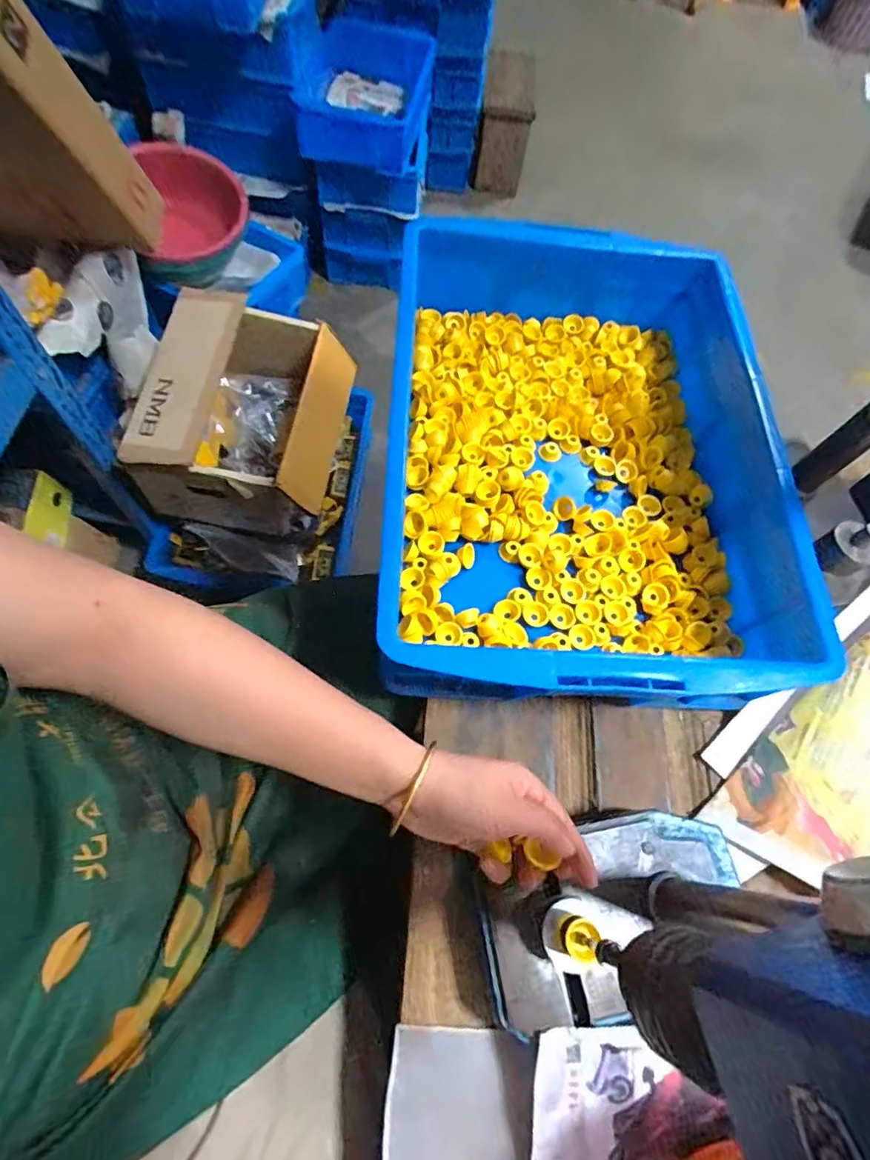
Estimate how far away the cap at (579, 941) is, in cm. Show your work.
Edges: (582, 917), (582, 965)
True size ≈ 3.1 cm
Size in pixels = 965 - 917 = 48 px
Focal length ≈ 560 px
Depth = focal length × true size / size in pixels = 560 × 3.1 / 48 = 36.2 cm
